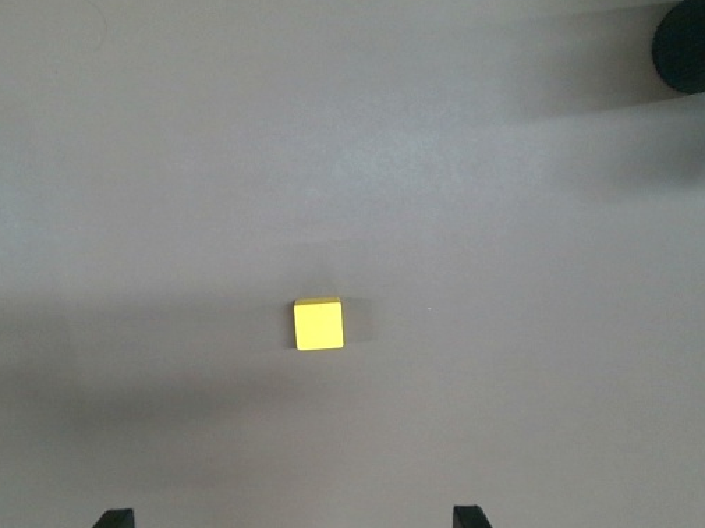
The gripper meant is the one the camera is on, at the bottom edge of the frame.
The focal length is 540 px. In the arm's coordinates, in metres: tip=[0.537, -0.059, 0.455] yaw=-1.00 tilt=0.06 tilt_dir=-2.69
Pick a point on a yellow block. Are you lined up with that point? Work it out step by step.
Yellow block: at (316, 315)
Where the gripper would land: (319, 311)
Error right in the picture ~ -0.003 m
Error up in the picture ~ -0.004 m
Picture right, in the arm's axes = (cos(yaw), sin(yaw)) = (cos(-1.00), sin(-1.00)) = (0.540, -0.841)
Picture up, in the arm's axes = (-sin(yaw), cos(yaw)) = (0.841, 0.540)
Move = error right * picture right + error up * picture up = -0.003 * (0.540, -0.841) + (-0.004) * (0.841, 0.540) = (-0.005, 0.000) m
Target = tip + move = (0.537, -0.059) + (-0.005, 0.000) = (0.532, -0.059) m
Distance to move = sqrt((-0.005)**2 + 0.000**2) = 0.005 m
Lined up (within 0.02 m)? 0.005 < 0.02, so yes
